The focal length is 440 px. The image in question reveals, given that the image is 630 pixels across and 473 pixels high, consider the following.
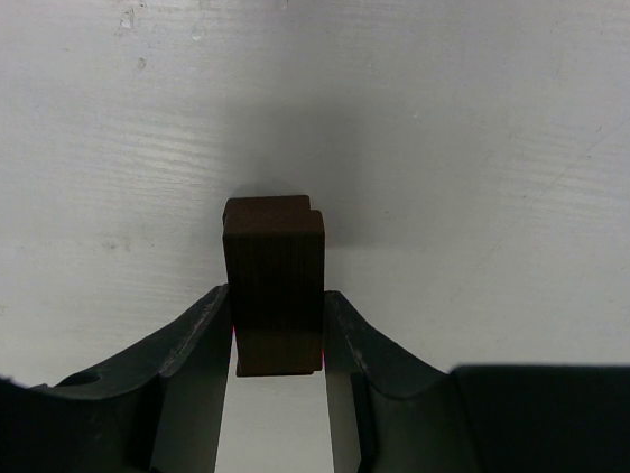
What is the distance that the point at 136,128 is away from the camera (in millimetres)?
142

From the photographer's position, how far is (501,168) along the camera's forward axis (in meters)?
0.16

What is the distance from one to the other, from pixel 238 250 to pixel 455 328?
11.1cm

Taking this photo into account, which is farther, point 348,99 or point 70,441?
point 348,99

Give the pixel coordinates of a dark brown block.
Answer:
(274, 266)

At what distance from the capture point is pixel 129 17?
4.97 inches

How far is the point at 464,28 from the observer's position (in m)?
0.13

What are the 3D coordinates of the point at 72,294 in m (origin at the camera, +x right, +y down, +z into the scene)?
(-0.099, 0.024, 0.173)

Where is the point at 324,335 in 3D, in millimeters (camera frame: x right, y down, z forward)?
(3, 31, 137)

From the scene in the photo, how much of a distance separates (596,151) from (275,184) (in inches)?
4.41

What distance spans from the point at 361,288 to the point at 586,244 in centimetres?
8.9

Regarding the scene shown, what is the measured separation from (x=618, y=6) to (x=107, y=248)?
18.6 centimetres

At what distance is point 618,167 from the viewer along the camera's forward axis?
0.521 ft

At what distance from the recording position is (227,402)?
20.9cm

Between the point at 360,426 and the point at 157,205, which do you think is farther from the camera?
the point at 157,205

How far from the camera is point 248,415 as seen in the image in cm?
21.3

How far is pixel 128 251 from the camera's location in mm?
164

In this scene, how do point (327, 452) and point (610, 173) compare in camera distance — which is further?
point (327, 452)
